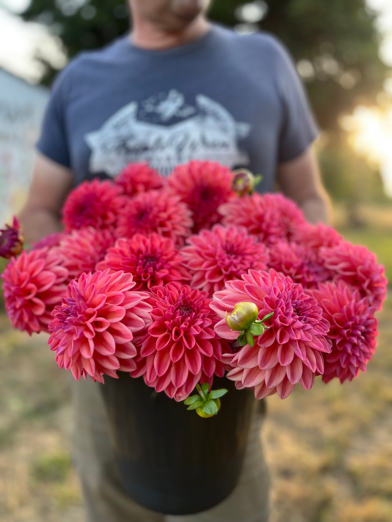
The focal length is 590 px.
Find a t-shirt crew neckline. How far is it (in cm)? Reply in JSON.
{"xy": [171, 50], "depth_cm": 120.3}
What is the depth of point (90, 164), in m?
1.174
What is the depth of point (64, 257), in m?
0.789
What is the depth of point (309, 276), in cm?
78.7
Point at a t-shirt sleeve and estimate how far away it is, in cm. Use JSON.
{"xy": [292, 109], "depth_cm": 121.1}
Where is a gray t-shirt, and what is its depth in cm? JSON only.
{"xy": [179, 106], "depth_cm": 116.7}
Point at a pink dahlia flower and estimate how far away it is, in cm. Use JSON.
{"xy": [280, 340], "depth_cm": 67.7}
